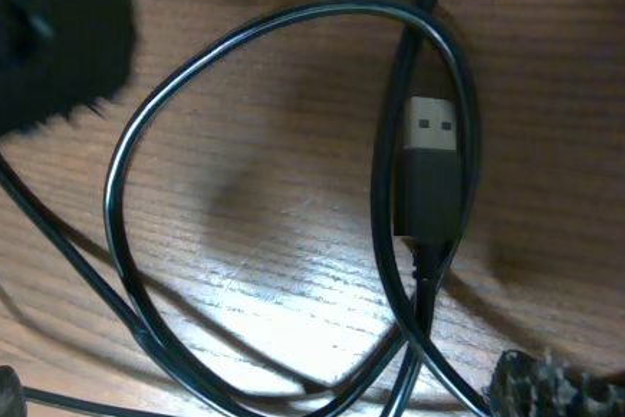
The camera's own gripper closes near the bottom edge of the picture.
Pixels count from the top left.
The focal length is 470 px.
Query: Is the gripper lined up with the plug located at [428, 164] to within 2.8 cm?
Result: no
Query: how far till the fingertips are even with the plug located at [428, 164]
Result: 3.6 cm
